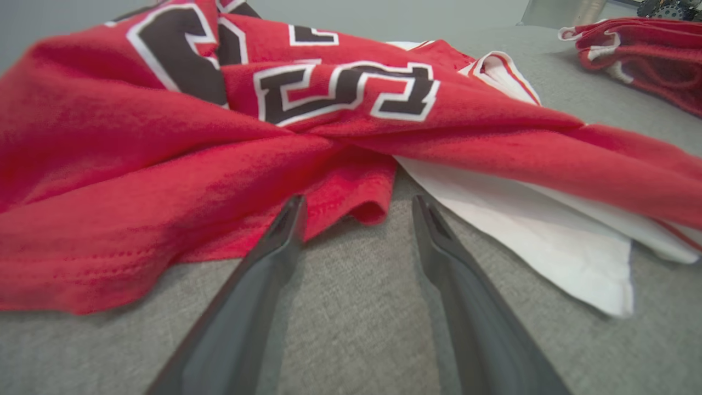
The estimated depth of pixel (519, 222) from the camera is 11 cm.
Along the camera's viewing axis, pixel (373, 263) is 10 cm out.
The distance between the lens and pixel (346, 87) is 9 cm.
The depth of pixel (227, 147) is 10 cm.
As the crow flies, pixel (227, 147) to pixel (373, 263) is 7 cm.
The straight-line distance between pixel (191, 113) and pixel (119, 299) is 6 cm.
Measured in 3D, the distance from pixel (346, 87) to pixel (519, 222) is 9 cm.
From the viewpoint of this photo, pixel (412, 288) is 9 cm away.
